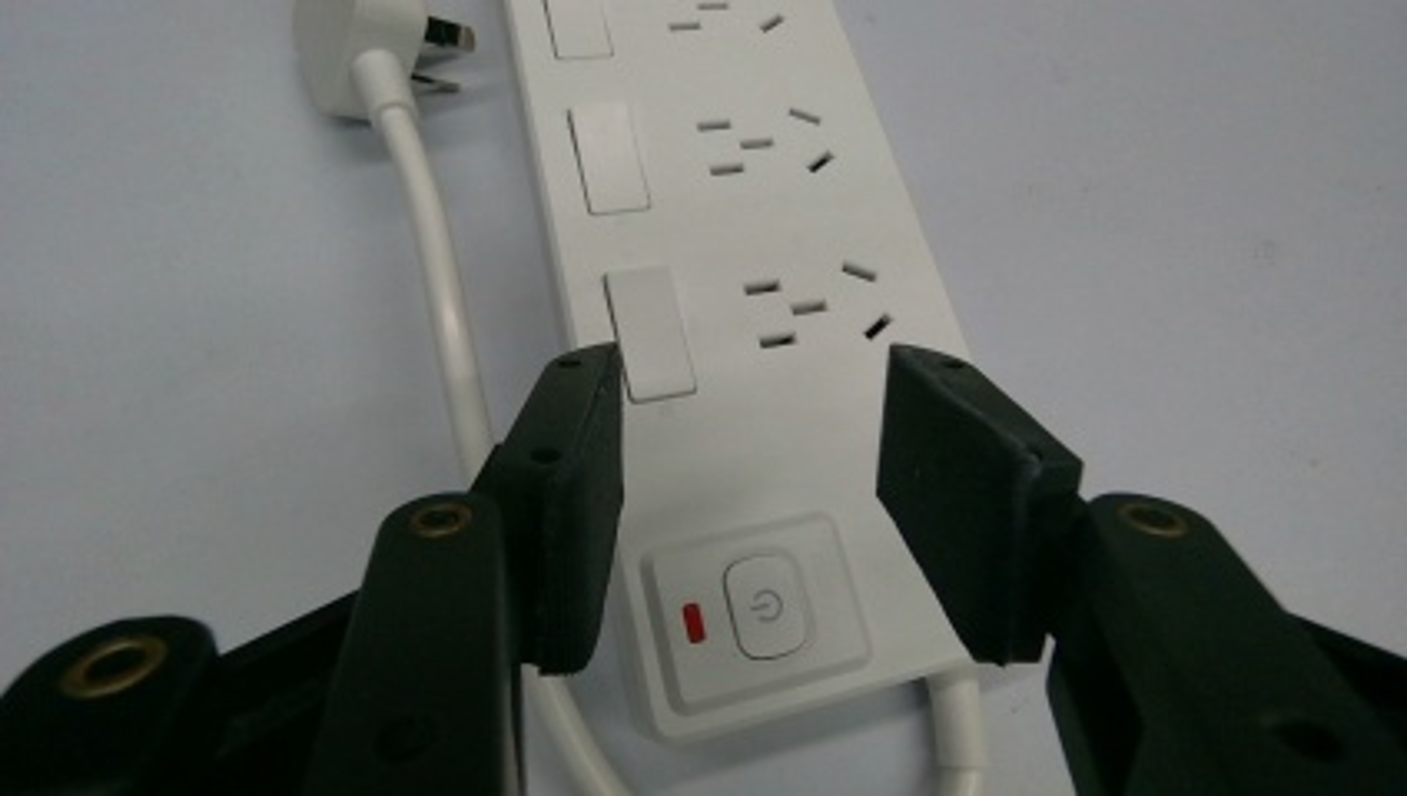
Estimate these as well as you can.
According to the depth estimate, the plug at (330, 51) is 16.7 cm from the camera.
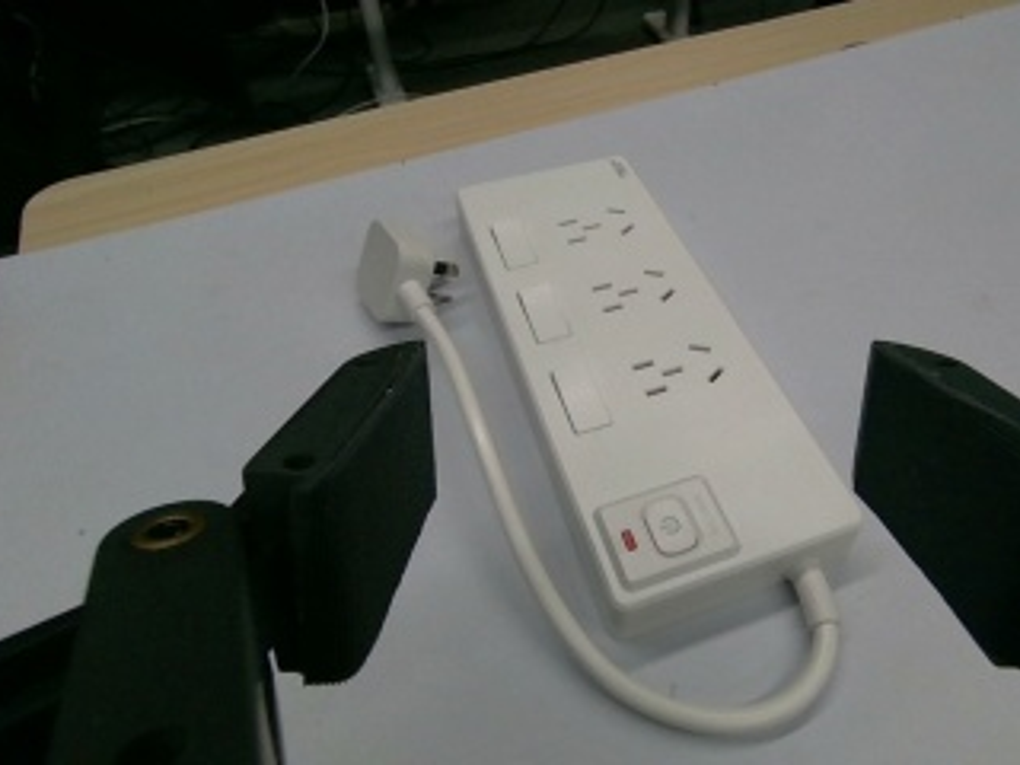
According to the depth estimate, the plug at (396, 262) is 27.9 cm from the camera.
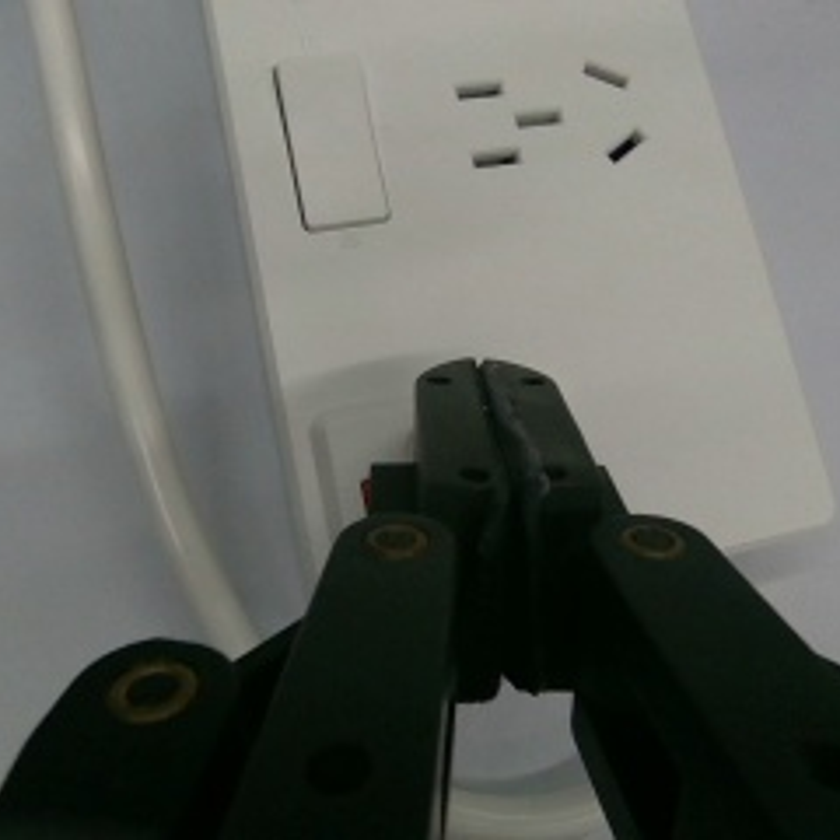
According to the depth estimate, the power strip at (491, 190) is 12.4 cm from the camera.
